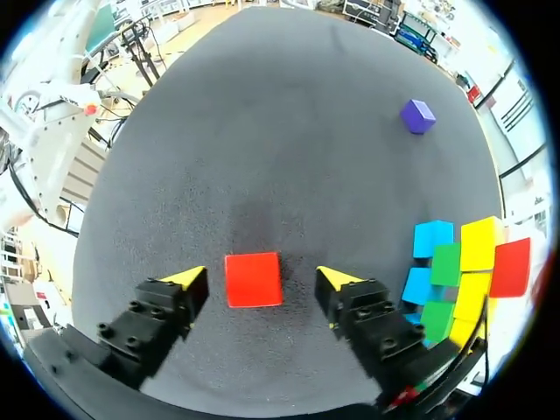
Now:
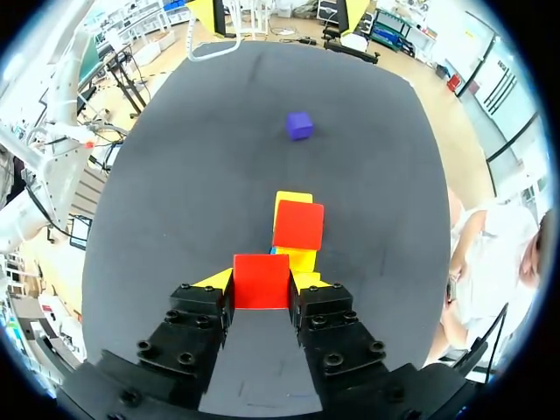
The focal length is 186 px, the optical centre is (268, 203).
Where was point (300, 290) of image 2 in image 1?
on the gripper
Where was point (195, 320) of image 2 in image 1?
on the gripper
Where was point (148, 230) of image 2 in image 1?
[188, 255]
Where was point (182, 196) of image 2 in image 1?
[267, 191]
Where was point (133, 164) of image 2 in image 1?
[155, 126]
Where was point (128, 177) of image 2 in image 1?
[144, 147]
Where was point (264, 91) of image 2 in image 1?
[359, 61]
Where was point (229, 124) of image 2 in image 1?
[331, 88]
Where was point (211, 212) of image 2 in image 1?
[330, 227]
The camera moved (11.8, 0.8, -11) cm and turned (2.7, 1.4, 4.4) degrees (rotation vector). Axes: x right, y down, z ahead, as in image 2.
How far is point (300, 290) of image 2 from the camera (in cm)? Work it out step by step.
Match in image 1: it moves with the camera, so can't triangulate
Depth by eye: about 7.5 cm
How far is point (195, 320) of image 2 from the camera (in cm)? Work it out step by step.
Match in image 1: it moves with the camera, so can't triangulate
Depth by eye: about 5.7 cm
